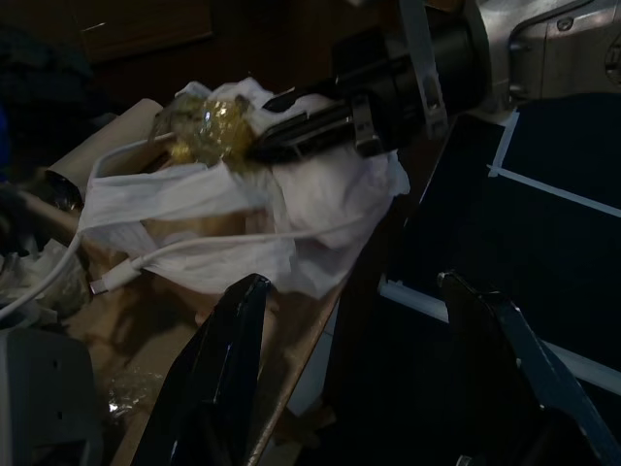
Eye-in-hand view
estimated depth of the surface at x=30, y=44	0.271m.
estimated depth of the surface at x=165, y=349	0.214m.
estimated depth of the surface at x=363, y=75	0.197m.
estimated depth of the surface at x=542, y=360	0.071m.
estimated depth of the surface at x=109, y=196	0.184m.
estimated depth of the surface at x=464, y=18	0.196m.
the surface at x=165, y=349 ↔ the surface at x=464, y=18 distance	0.232m.
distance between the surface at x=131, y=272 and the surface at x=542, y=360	0.178m.
